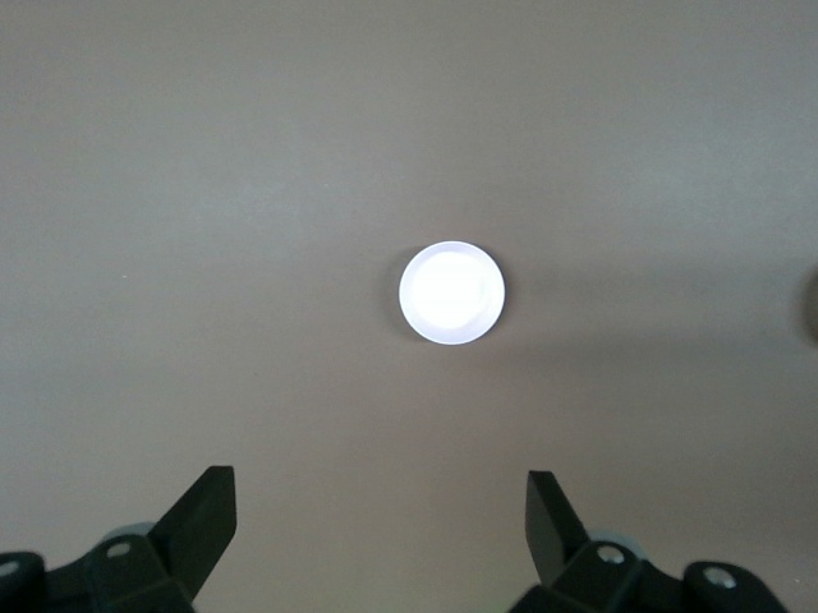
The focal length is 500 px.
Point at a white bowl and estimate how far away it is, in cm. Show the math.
Pixel: (453, 294)
Endpoints: (399, 293), (505, 293)
Span in the image = 505 - 399 = 106 px
Real span: about 12.8 cm
Depth = focal length * real span / span in the image = 500 * 12.8 / 106 = 60.4 cm
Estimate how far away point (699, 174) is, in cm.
57.7
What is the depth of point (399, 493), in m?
0.649
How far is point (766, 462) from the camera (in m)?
0.624
